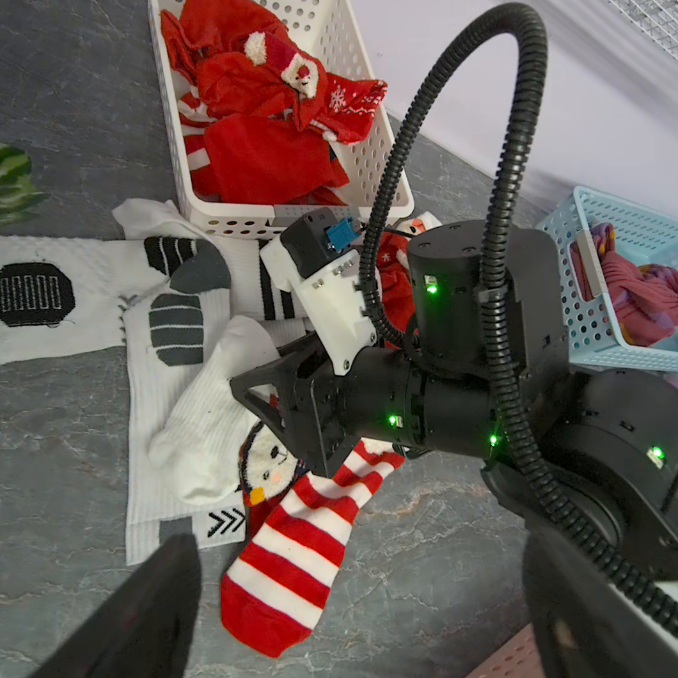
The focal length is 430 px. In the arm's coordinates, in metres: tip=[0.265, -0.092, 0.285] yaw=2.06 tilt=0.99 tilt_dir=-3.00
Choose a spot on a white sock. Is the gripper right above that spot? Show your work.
White sock: at (196, 448)
Spot straight below the gripper: (180, 538)
Offset right in the image: about 0.000 m
Offset up in the image: about 0.057 m
Image right, in the arm's axes = (cos(yaw), sin(yaw)) = (cos(2.06), sin(2.06)) = (-0.470, 0.883)
Image up, in the arm's axes = (-sin(yaw), cos(yaw)) = (-0.883, -0.470)
Move = offset right * image right + offset up * image up = 0.000 * (-0.470, 0.883) + 0.057 * (-0.883, -0.470) = (-0.050, -0.027) m
Target = tip + move = (0.265, -0.092) + (-0.050, -0.027) = (0.215, -0.119) m
Length of the move = sqrt((-0.050)^2 + (-0.027)^2) = 0.057 m
Lined up (within 0.02 m)? 0.057 >= 0.02, so no
